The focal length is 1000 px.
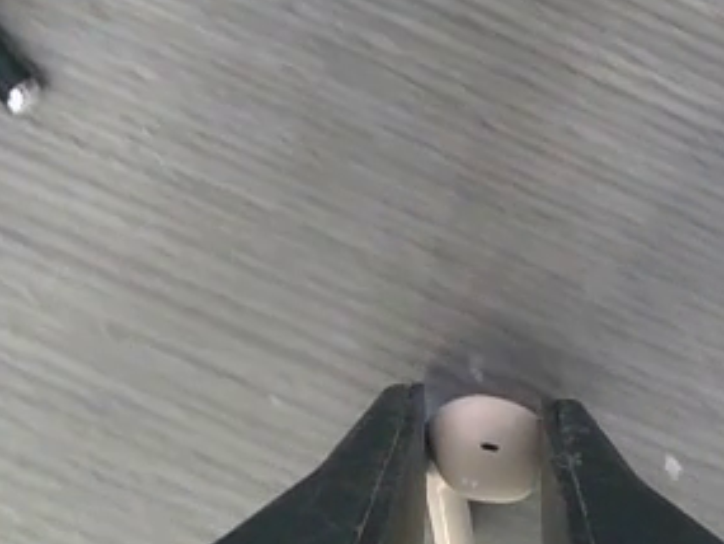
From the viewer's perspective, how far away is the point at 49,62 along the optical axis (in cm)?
15.5

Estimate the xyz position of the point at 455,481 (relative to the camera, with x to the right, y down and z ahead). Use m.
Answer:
(0.014, 0.030, 0.143)

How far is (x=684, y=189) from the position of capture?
0.460 ft

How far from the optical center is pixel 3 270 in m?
0.17

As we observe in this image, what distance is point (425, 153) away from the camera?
14.7cm

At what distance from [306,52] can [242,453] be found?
0.211 ft

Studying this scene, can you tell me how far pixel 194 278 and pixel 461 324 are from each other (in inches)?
1.65

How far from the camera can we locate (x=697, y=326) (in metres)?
0.14

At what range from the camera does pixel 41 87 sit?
6.16 inches

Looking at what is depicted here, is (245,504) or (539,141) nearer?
(539,141)

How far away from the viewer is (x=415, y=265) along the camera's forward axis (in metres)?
0.15

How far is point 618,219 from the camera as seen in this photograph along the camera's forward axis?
0.470 feet

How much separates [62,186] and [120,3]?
2.9cm

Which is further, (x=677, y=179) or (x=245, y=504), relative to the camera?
(x=245, y=504)

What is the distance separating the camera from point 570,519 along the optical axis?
96 mm

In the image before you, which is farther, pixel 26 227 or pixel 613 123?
pixel 26 227

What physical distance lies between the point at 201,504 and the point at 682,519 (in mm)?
96

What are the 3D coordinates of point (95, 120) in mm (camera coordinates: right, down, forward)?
(-39, -22, 156)

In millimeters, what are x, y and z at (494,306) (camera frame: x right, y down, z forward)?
(20, 5, 150)

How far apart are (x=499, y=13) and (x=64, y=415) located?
94 millimetres
